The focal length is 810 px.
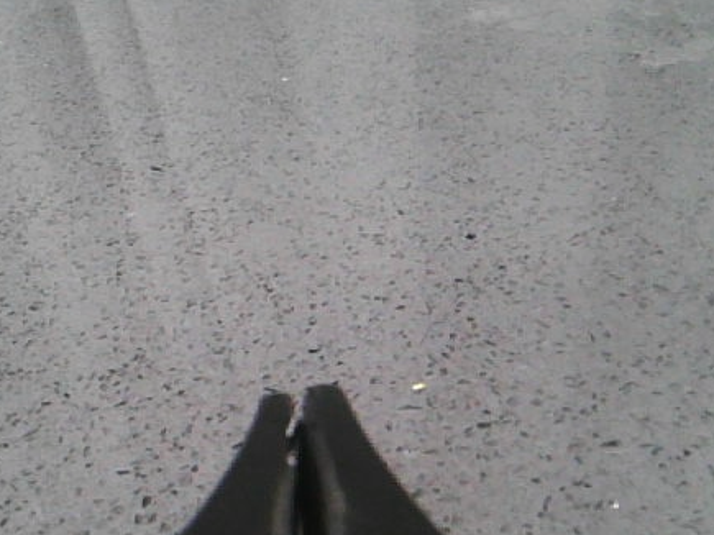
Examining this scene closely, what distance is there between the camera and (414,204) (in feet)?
0.931

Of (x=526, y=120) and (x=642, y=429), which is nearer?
(x=642, y=429)

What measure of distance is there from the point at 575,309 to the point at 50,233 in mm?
174

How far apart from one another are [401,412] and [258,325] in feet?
0.171

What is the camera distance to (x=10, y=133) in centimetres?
34.2

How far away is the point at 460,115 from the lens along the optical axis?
0.342m

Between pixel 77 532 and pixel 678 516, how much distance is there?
12.8cm

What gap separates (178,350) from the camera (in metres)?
0.223

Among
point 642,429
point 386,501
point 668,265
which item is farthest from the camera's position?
point 668,265

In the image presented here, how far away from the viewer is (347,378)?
0.214m

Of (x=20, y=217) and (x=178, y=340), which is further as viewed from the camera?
(x=20, y=217)

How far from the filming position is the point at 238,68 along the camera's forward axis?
39.6cm

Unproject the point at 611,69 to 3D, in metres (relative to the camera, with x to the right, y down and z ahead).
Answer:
(0.115, -0.090, 0.376)

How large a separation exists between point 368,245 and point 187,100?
0.147 meters

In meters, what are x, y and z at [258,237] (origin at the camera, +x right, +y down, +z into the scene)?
(-0.033, -0.010, 0.270)

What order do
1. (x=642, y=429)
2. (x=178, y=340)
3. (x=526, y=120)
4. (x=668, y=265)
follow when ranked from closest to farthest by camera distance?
(x=642, y=429) < (x=178, y=340) < (x=668, y=265) < (x=526, y=120)

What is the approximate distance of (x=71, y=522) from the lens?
179mm

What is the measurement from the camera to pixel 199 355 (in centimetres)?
22.2

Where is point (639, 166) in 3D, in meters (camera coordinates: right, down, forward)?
(0.102, -0.037, 0.301)

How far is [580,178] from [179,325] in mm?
153

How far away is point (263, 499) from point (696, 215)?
228mm

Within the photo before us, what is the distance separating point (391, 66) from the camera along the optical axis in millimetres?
390

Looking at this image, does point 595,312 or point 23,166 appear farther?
point 23,166
